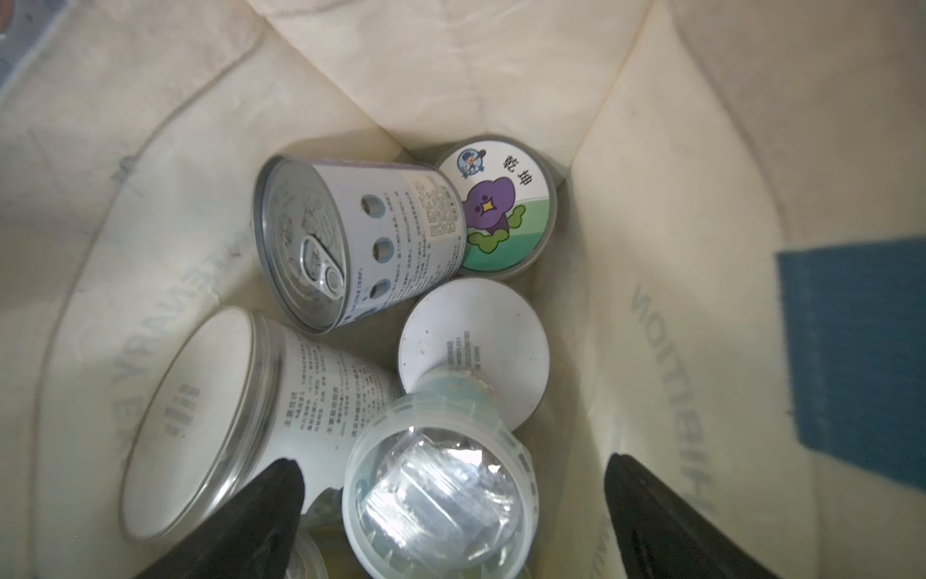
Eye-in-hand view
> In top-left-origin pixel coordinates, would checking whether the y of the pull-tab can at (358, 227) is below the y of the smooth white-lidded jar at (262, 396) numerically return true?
Yes
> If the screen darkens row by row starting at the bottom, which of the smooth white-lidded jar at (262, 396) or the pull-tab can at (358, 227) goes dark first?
The smooth white-lidded jar
